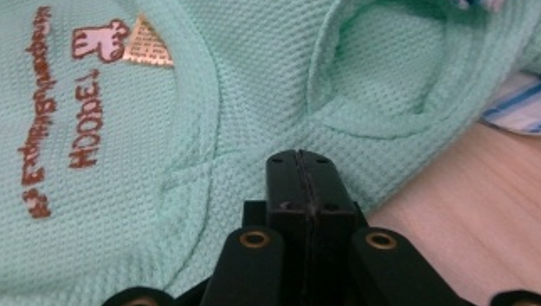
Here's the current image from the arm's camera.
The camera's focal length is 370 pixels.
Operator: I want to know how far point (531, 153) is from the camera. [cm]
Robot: 11.6cm from the camera.
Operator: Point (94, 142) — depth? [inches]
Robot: Close to 4.4in.
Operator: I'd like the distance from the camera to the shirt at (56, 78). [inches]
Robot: The depth is 5.3in.
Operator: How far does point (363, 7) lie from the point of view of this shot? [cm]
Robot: Estimated at 10.6cm.
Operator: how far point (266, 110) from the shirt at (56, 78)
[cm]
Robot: Approximately 8.6cm.
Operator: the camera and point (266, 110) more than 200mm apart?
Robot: No
